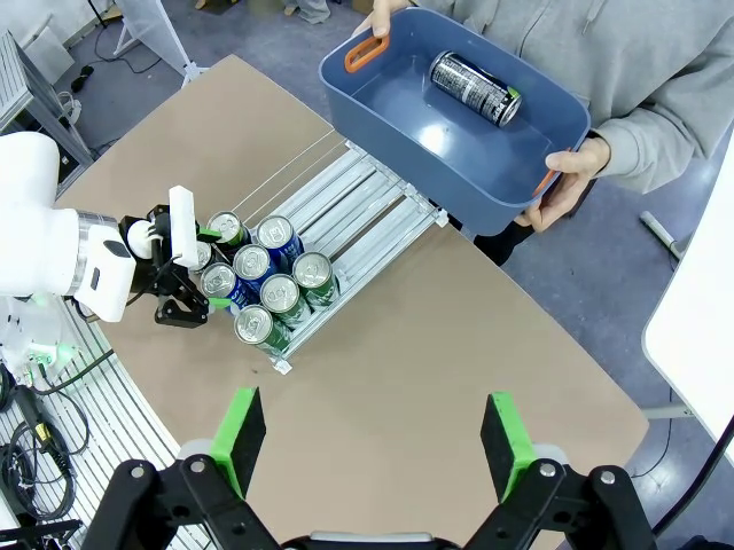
1. How long would a straight line from the point at <350, 343> to the black can at <476, 87> be in centimetres?
About 42.3 centimetres
2. what depth is the black can at <476, 87> at
Give it in centimetres.
About 48.6 centimetres
3. nearer the camera? the point at <83, 38> or the point at <350, 343>
The point at <350, 343>
